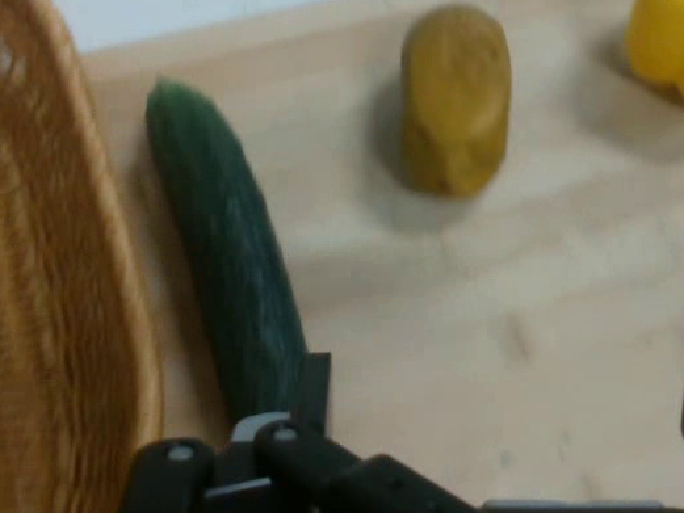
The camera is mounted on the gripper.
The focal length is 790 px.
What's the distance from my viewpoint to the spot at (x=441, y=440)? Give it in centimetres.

32.6 cm

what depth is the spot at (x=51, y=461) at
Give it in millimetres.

317 mm

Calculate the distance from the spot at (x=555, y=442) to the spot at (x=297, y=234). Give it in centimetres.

14.7 cm

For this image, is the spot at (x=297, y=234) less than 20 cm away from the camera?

No

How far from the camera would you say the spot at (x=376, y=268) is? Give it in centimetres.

36.3 cm

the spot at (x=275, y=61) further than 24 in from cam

No

